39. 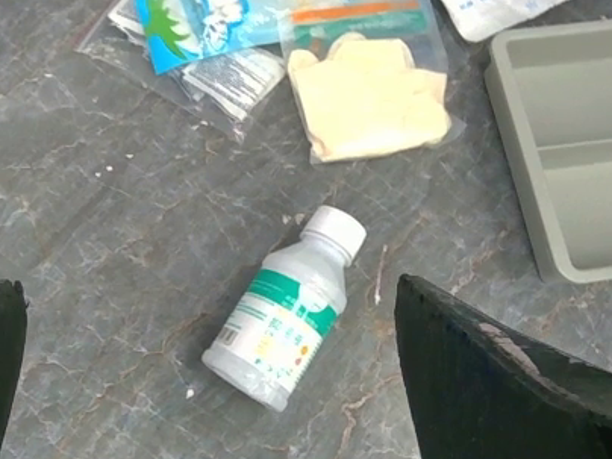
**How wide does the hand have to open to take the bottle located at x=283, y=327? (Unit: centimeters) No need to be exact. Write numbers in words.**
Four centimetres.

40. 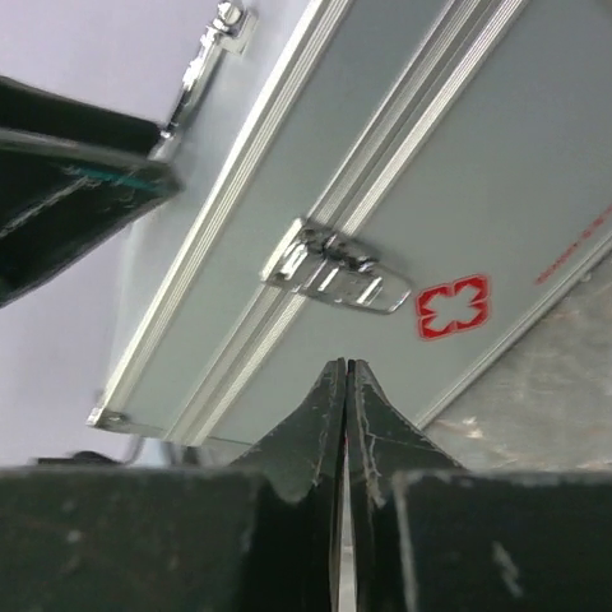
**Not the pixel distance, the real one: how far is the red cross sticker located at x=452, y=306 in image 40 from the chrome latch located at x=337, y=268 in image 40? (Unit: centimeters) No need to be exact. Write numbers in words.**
Six centimetres.

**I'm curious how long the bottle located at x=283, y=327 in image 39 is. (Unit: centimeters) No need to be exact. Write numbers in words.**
Ten centimetres.

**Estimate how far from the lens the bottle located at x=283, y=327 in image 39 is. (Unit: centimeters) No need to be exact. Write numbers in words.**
Thirty centimetres.

